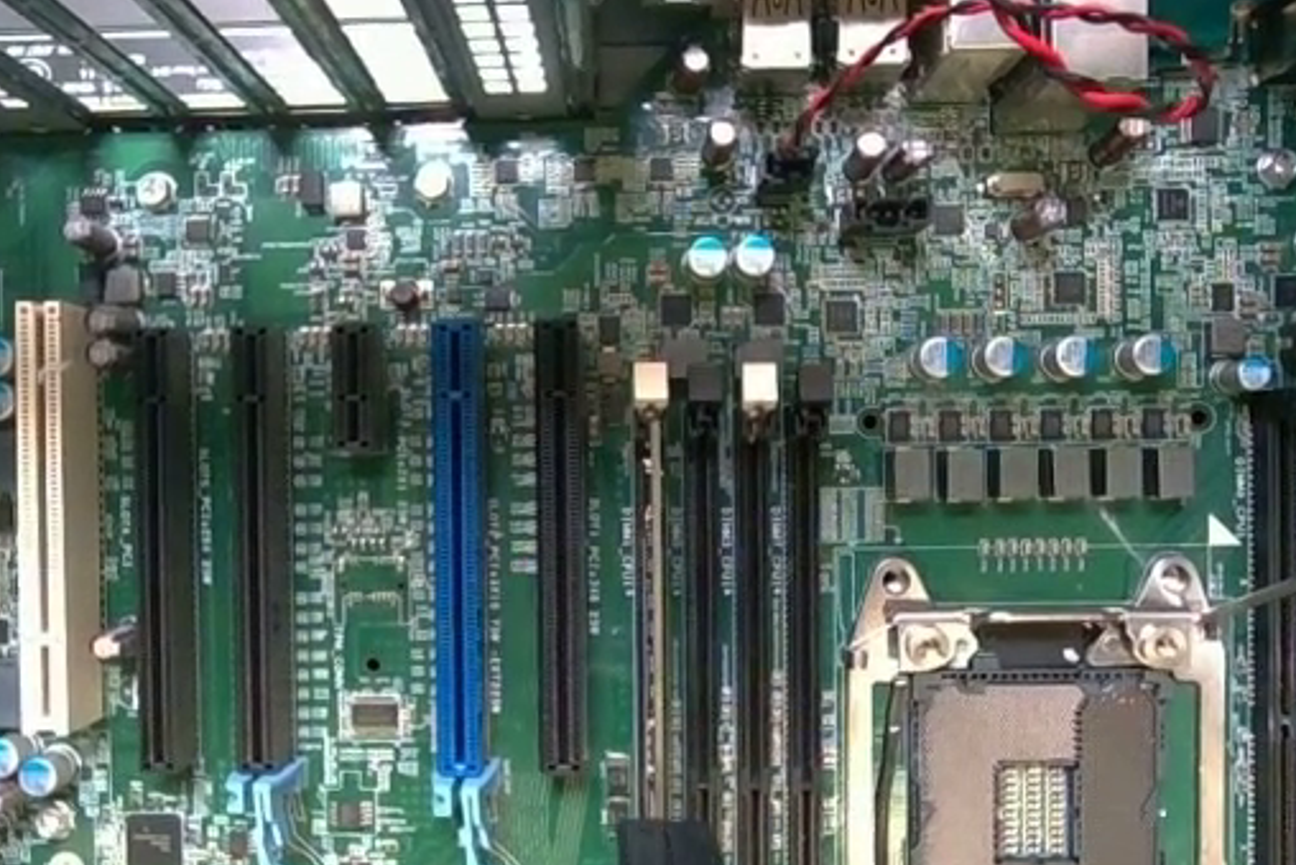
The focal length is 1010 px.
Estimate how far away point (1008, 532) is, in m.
0.204
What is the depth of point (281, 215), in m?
0.210
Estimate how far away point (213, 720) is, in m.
0.210
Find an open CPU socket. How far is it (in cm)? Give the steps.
Position in the image: (1039, 797)
Edge pixels: (847, 794), (1222, 787)
Apparent span = sqrt((1222 - 847)^2 + (794 - 787)^2) = 375 px
Actual span ≈ 7.6 cm
Distance from the camera = focal length * actual span / apparent span = 1010 * 7.6 / 375 = 20.5 cm
